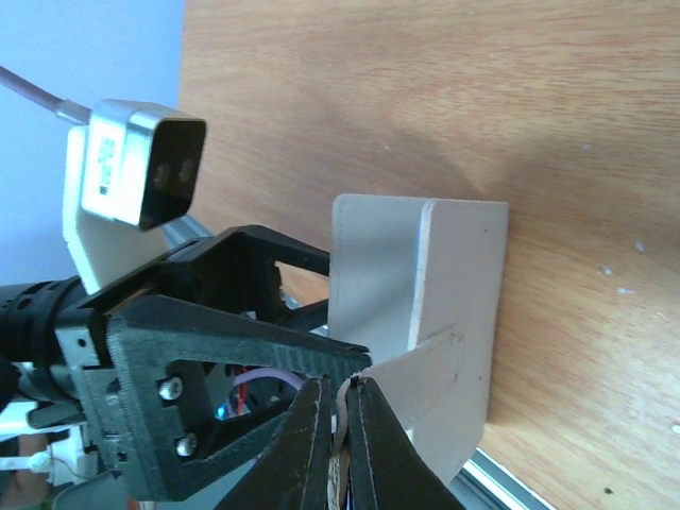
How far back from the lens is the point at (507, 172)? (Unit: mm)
About 180 mm
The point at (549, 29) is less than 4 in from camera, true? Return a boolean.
False
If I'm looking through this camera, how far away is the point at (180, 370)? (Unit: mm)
About 132 mm
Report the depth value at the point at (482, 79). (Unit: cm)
About 18.7 cm
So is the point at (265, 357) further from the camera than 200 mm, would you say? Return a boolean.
False
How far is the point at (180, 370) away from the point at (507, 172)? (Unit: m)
About 0.150 m
